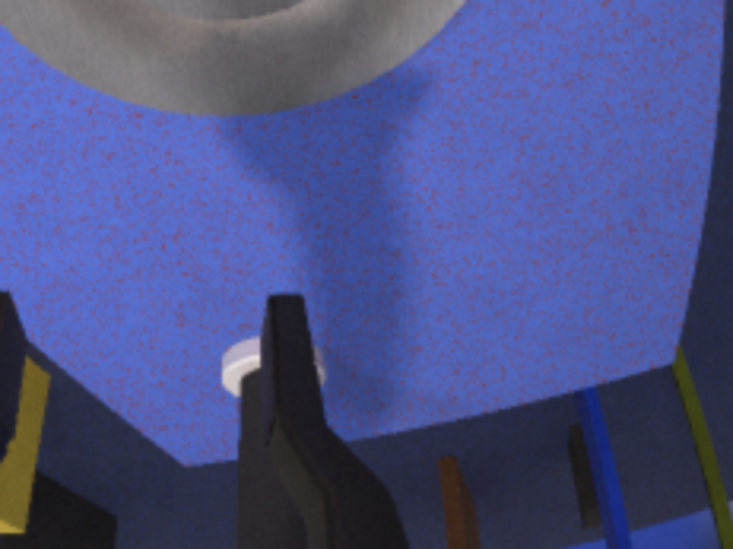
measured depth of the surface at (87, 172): 41.3 cm
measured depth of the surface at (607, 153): 45.5 cm
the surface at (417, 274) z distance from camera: 53.6 cm
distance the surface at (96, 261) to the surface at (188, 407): 24.3 cm
